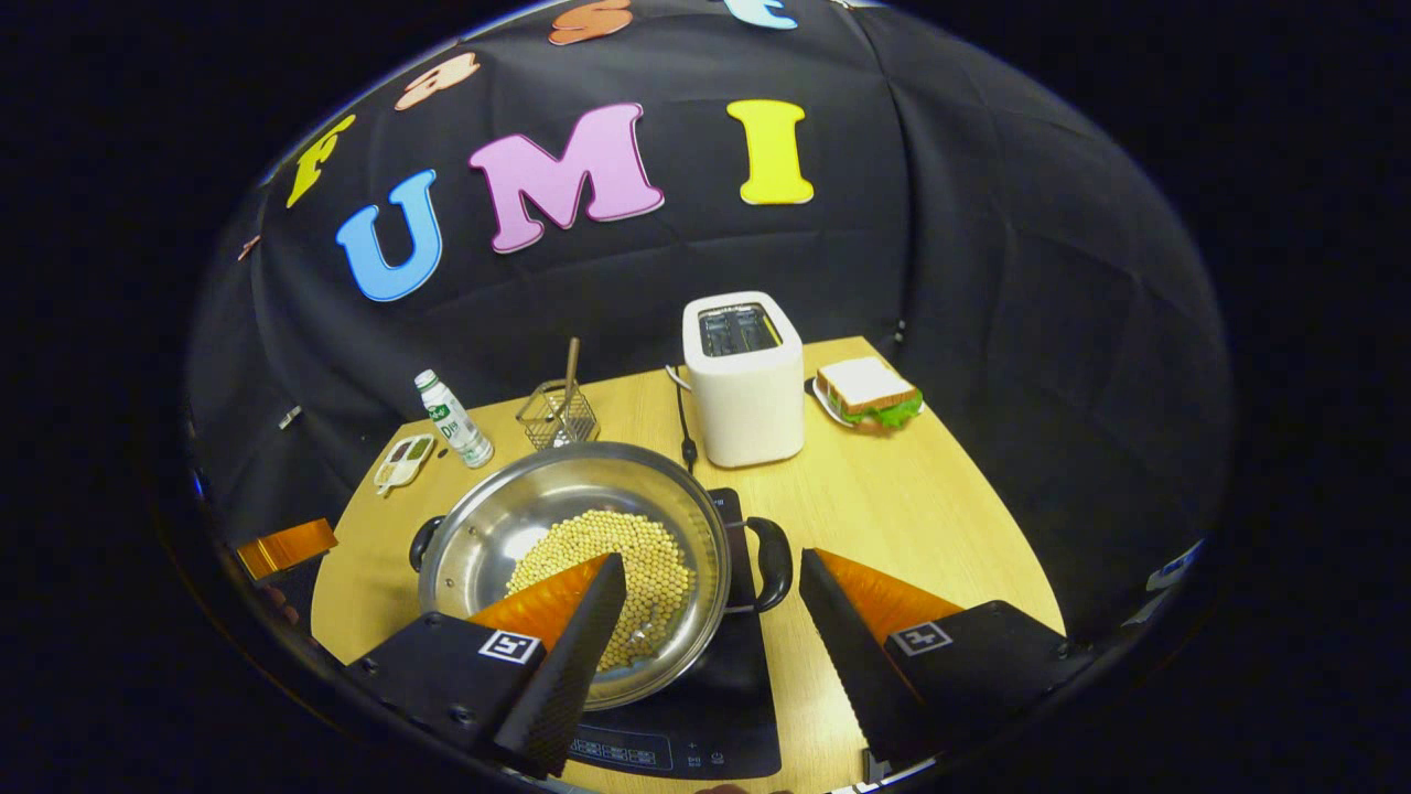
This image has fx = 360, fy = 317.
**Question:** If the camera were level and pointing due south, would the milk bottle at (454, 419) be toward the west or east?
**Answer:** east

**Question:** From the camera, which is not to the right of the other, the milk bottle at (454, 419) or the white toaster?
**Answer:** the milk bottle

